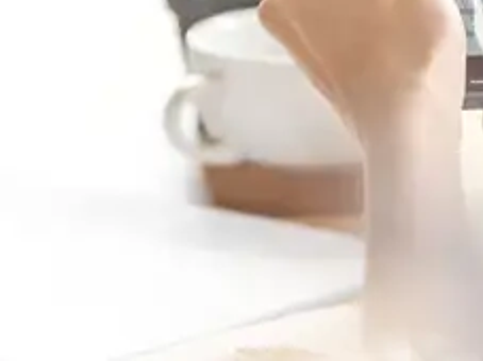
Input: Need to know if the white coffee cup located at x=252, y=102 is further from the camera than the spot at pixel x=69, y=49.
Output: No
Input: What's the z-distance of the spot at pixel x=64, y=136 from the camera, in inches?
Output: 39.8
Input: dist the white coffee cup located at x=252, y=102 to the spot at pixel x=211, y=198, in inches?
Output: 1.5
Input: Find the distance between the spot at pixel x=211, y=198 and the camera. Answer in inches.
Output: 36.9
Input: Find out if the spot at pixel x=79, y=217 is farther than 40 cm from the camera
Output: Yes
